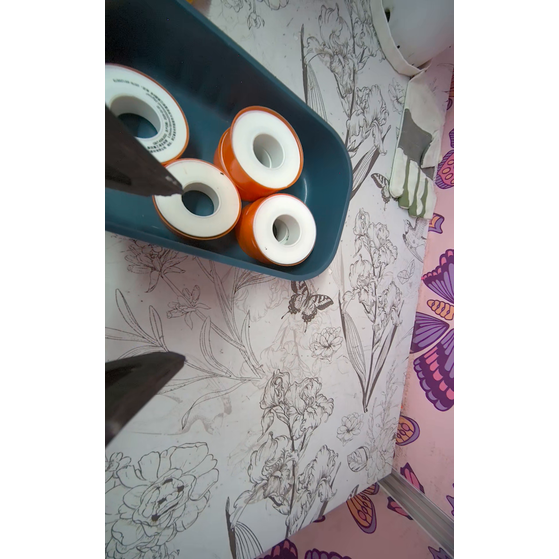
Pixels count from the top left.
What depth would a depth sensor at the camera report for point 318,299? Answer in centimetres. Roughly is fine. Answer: 30 cm
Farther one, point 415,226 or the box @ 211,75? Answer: point 415,226
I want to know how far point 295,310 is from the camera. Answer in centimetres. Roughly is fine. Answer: 28 cm
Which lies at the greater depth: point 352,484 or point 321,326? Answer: point 352,484
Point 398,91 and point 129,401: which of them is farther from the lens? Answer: point 398,91
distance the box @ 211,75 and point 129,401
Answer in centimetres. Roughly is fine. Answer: 24 cm
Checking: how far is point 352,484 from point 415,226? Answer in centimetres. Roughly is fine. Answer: 52 cm
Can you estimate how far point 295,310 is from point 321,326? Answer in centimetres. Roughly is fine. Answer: 6 cm
